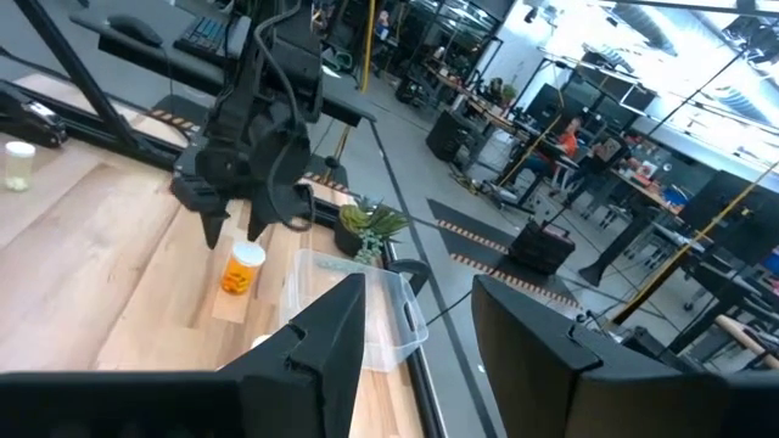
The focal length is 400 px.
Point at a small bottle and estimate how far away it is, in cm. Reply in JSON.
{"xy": [20, 151], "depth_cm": 48.2}
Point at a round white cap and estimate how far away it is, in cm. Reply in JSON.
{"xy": [247, 251], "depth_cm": 53.4}
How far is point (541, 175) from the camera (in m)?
4.89
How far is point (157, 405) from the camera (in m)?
0.04
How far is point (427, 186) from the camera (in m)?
4.20
